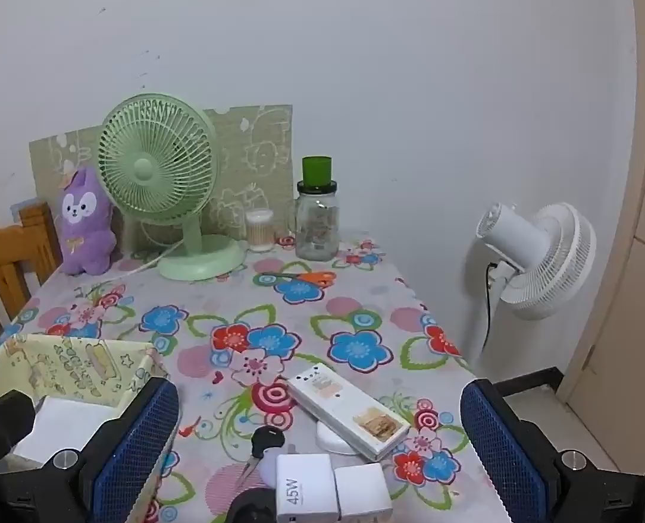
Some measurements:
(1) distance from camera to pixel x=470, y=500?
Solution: Maybe 0.247 meters.
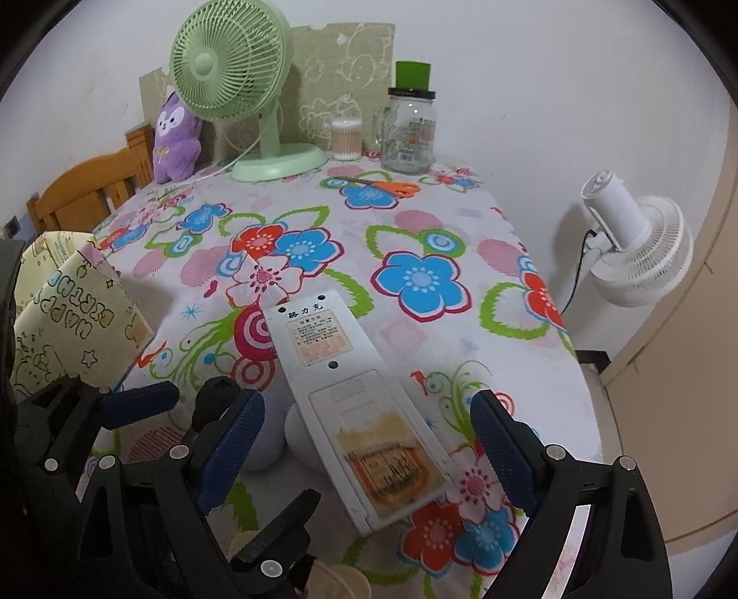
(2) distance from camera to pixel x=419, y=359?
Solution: Maybe 0.176 meters.
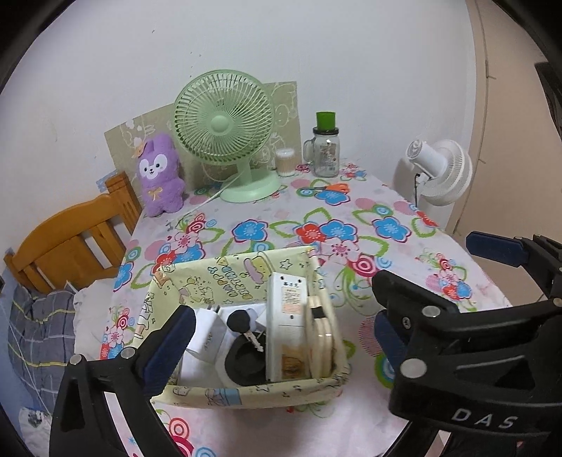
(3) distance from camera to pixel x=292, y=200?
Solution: Maybe 0.509 meters.
